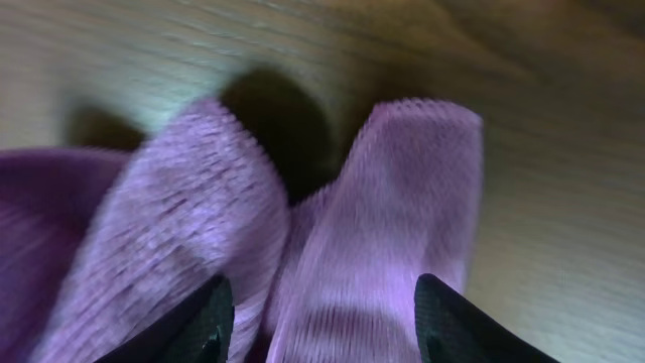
What is the true 3D distance from the point at (219,53) to the point at (419,69)? [cm]
6.5 cm
Is the point at (419,69) further back in the scene than the point at (543,257)? Write 1 for yes and 0 for no.
0
In this picture, how far from the camera is the point at (375,159)? [cm]
10.9 cm
Can you tell how far the point at (52,56) is from the camera? [cm]
11.0 cm
Please report the distance between the lens and the point at (231,182). [cm]
9.7 cm
how far away is the point at (644,172) from the camera in this shot
[cm]
11.0 cm
At what distance from the camera does the point at (219,53) appear? [cm]
10.6 cm
